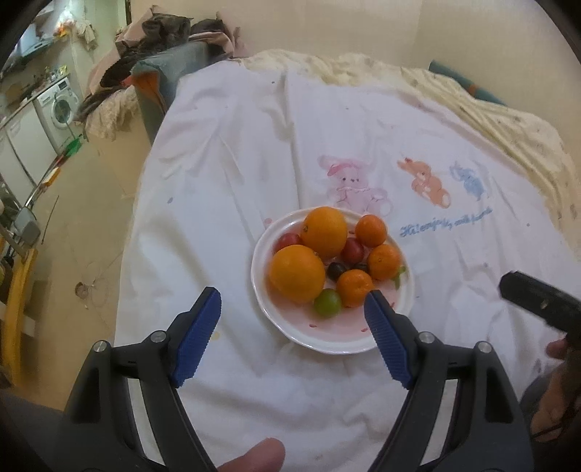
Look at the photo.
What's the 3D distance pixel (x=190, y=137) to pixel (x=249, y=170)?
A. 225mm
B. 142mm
B
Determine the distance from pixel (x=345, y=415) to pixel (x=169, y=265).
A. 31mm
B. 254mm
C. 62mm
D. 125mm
B
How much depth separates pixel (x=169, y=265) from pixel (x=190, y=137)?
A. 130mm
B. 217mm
A
